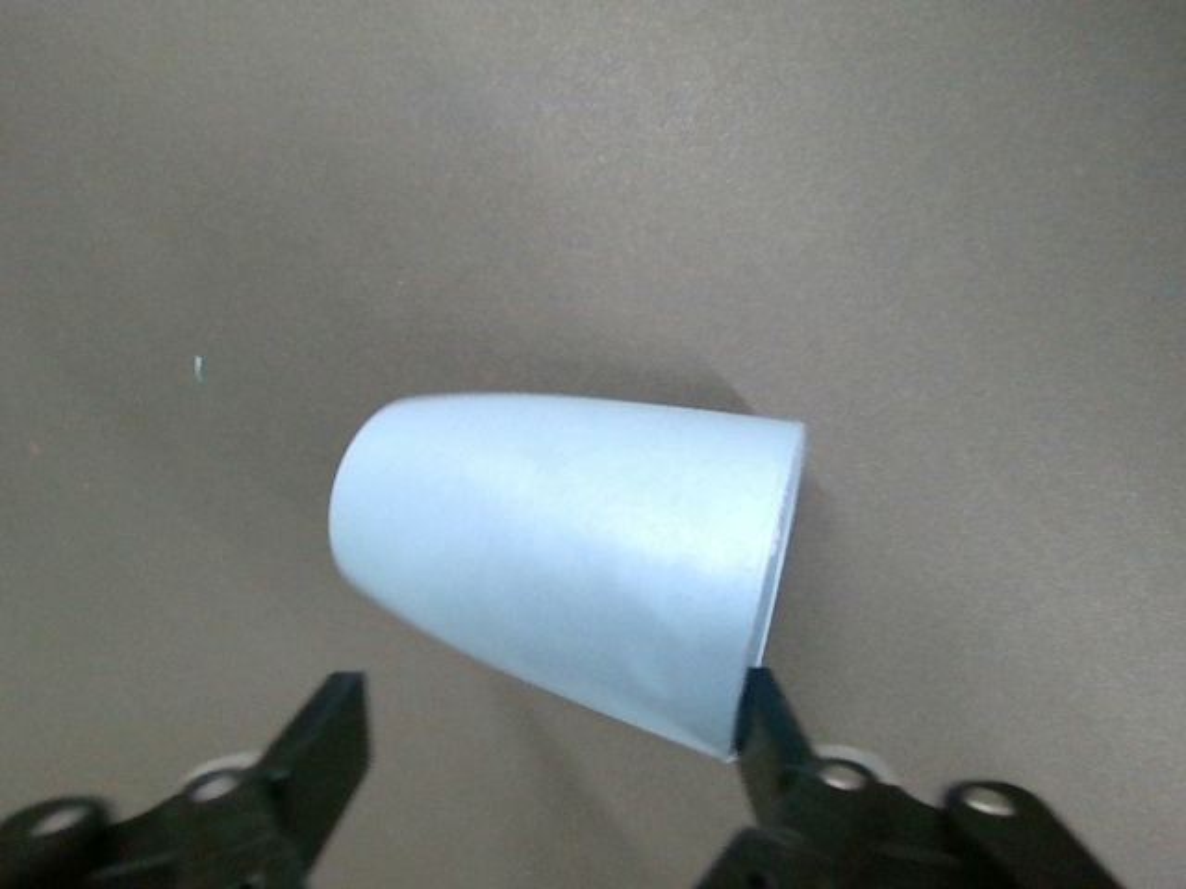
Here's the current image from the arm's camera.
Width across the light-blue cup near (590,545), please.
0.065 meters
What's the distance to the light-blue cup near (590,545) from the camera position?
0.137 meters
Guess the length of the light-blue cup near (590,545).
0.121 meters
